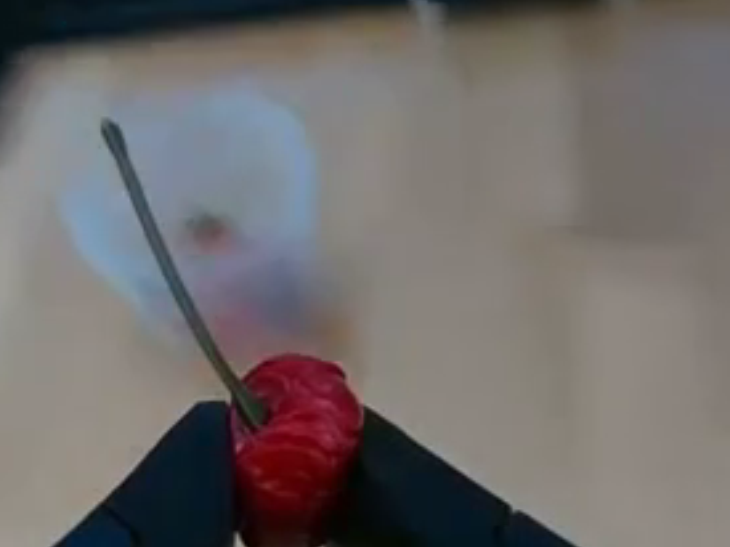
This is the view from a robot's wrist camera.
- Depth comparison between the spot at pixel x=242, y=293 and the spot at pixel x=70, y=266: which is farther?
- The spot at pixel x=70, y=266
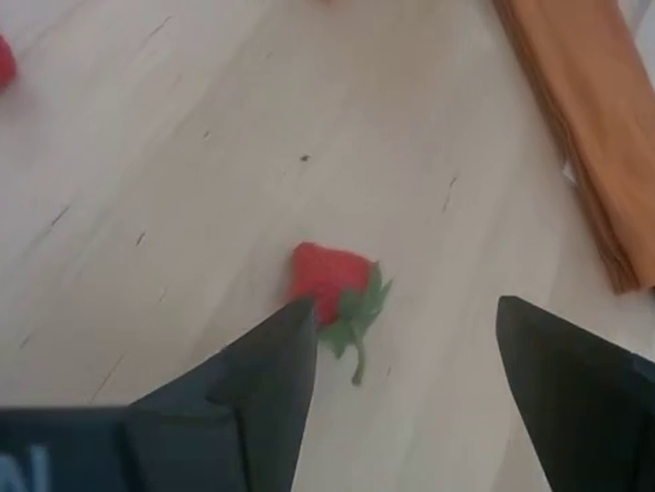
- Depth comparison between the spot at pixel x=339, y=183 and the spot at pixel x=470, y=90: which is farther?
- The spot at pixel x=470, y=90
